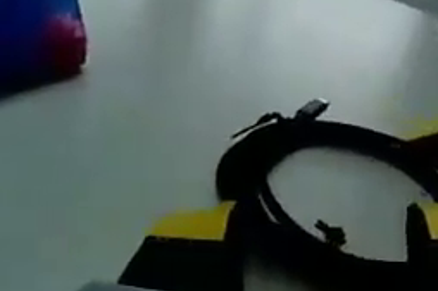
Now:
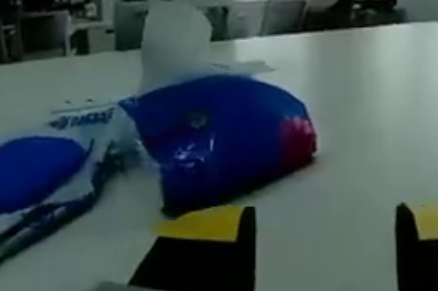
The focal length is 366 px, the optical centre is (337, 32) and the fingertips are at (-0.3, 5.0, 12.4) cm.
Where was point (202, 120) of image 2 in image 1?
out of view
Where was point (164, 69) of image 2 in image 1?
out of view
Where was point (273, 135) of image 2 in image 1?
[33, 30]
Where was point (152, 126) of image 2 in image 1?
out of view
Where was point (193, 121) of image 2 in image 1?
out of view
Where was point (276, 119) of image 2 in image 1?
[43, 12]
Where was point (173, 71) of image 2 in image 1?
out of view
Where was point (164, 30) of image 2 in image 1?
out of view
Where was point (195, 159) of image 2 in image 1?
out of view
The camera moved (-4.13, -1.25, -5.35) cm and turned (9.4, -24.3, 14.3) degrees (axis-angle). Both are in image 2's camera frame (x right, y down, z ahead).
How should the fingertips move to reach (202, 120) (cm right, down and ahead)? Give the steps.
Same point in image 1: out of view, so can't triangulate
Depth by eye ≈ 23.3 cm
Right of the camera ≈ -9.2 cm
Down from the camera ≈ 6.0 cm
Offset = (right, down, depth) − fingertips = (-9.2, 6.0, 23.3) − (-0.3, 5.0, 12.4) = (-8.9, 1.0, 10.9) cm
Is that point where the fingertips would close? no
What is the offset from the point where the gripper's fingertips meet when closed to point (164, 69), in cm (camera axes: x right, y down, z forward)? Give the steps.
Same point in image 1: out of view, so can't triangulate
Depth by eye ≈ 23.1 cm
Right of the camera ≈ -11.9 cm
Down from the camera ≈ 2.5 cm
Offset = (right, down, depth) − fingertips = (-11.9, 2.5, 23.1) − (-0.3, 5.0, 12.4) = (-11.6, -2.5, 10.7) cm
Is that point where the fingertips would close? no
